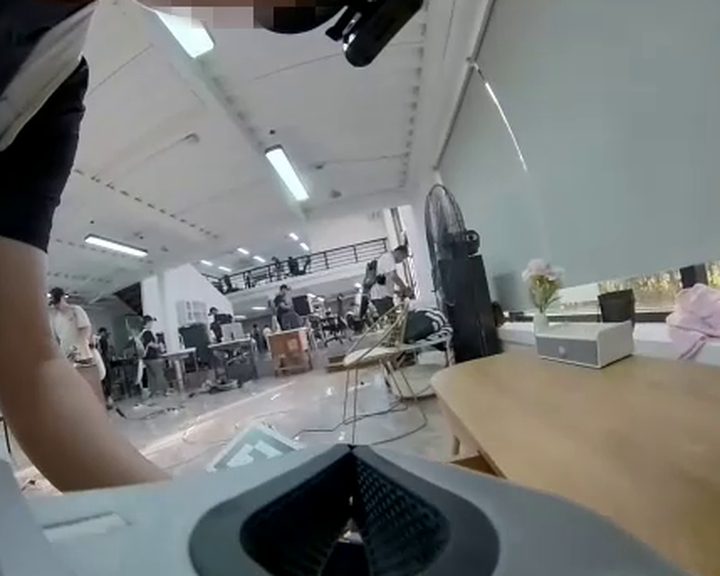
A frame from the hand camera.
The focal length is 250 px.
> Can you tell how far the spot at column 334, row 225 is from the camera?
419.5 centimetres.
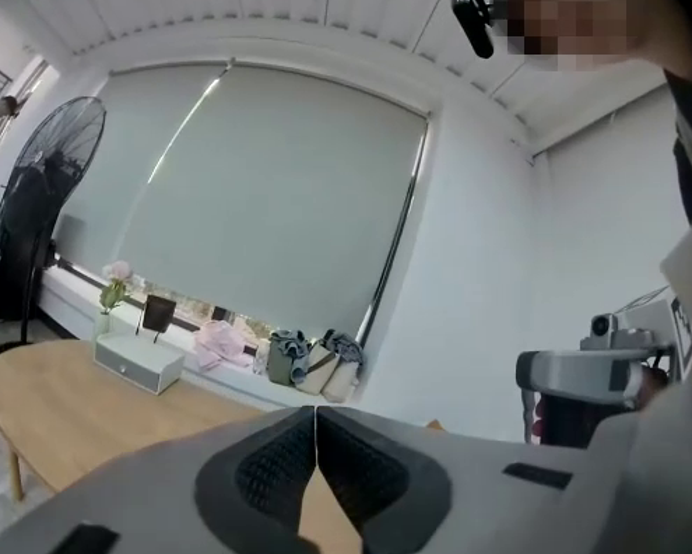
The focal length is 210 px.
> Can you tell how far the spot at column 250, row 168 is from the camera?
124.8 centimetres.
